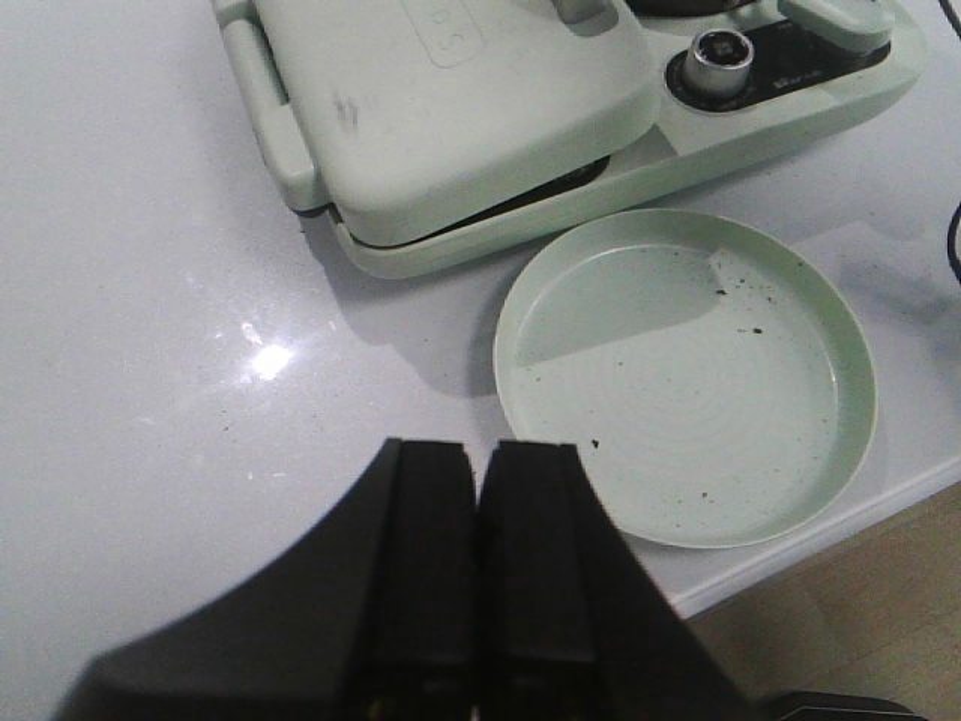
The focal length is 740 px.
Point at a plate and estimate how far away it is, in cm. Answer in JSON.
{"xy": [668, 341], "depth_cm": 39.6}
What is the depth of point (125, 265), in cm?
42.6
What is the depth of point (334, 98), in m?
0.347
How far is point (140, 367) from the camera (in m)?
0.395
